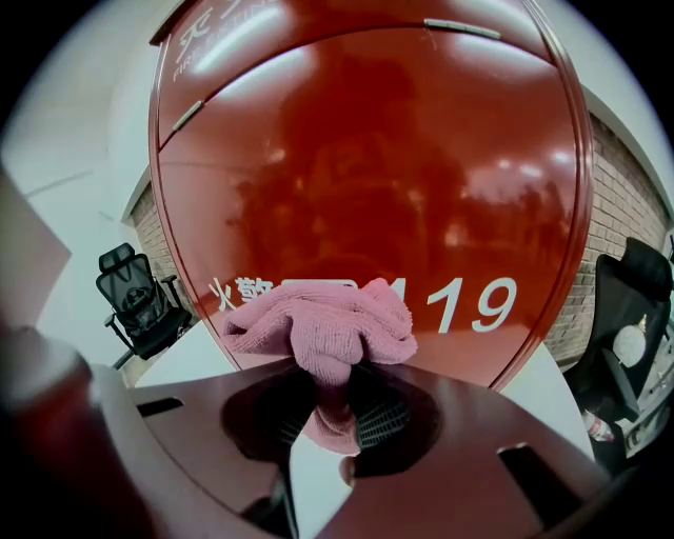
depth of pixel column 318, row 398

Depth: 83 mm.

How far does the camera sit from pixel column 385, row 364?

Looks like 81 mm.

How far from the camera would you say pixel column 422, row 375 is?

Depth: 66 mm.

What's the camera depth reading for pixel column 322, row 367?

Around 76 mm.

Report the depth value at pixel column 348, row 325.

The depth is 75 mm.

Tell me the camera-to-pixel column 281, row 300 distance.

82 mm or so.

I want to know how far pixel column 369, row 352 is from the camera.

79 mm, roughly.

